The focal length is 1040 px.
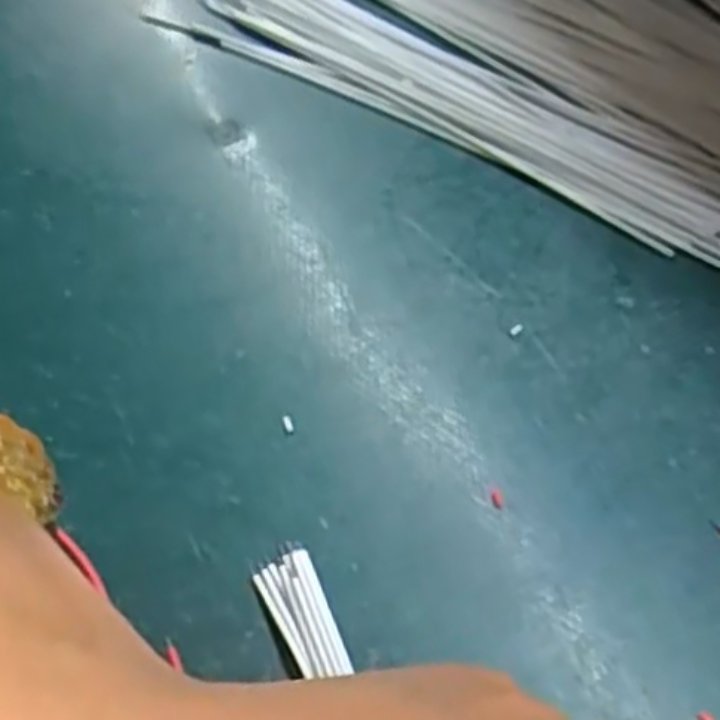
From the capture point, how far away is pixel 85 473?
206 mm

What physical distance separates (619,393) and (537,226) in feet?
0.154

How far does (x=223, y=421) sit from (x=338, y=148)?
8.1cm

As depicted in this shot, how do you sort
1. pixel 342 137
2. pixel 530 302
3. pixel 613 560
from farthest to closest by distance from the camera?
pixel 342 137 → pixel 530 302 → pixel 613 560

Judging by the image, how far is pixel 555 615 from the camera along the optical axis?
0.194 metres

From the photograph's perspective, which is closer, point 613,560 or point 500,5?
point 613,560

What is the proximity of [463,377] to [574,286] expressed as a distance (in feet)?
0.116

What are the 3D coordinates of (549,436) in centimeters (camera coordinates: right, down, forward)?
(3.9, 1.6, 21.3)

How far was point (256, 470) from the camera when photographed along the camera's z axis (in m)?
0.208

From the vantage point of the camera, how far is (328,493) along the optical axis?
20.6 centimetres

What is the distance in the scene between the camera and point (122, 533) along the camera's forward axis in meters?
0.201

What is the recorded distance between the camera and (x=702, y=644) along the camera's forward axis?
0.629ft

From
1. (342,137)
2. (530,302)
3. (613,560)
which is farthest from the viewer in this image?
(342,137)

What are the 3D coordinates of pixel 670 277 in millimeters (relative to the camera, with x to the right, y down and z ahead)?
(70, -19, 236)

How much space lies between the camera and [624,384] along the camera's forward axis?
0.722 ft

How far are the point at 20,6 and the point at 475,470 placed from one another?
0.581ft

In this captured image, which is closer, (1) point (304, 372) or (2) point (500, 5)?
(1) point (304, 372)

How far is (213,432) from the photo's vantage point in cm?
21.1

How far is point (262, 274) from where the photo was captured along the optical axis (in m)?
0.231

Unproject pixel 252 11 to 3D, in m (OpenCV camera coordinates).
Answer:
(-0.029, -0.093, 0.274)

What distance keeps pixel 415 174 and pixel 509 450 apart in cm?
7.4

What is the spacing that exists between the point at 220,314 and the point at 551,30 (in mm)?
120

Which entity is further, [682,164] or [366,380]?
[682,164]
